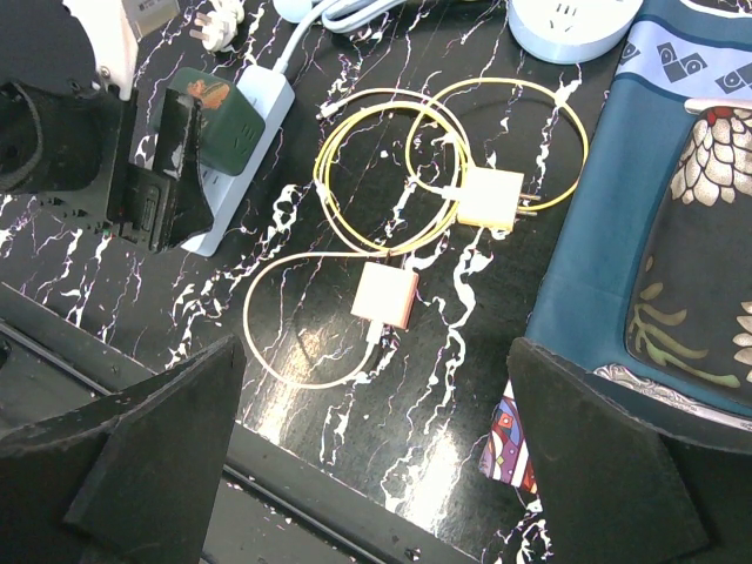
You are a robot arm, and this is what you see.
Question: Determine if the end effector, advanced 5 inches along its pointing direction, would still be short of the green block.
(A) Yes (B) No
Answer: A

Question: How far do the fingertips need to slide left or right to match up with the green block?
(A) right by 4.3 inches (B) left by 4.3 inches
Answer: B

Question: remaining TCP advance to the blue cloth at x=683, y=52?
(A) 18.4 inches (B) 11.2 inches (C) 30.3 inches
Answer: B

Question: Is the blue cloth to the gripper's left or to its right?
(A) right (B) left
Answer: A

